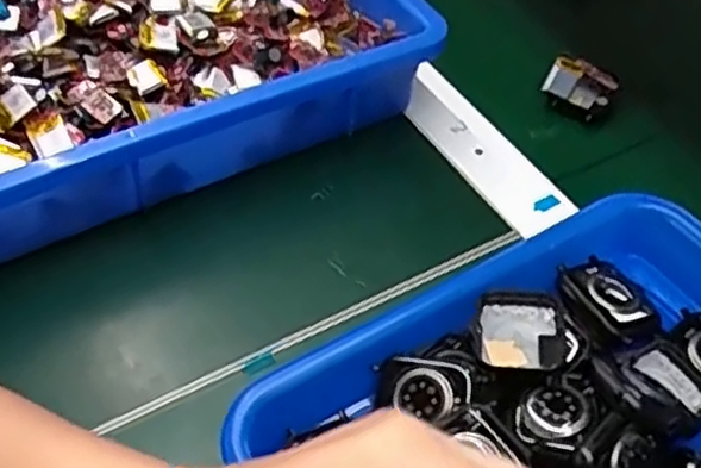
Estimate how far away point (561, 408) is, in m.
0.319
